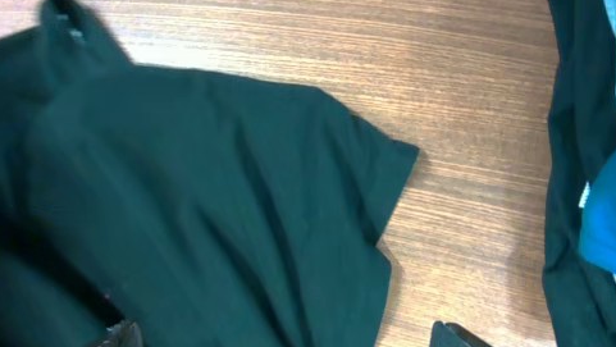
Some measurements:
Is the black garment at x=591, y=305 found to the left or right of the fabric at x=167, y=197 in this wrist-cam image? right
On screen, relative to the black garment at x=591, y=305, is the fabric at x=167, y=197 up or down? up
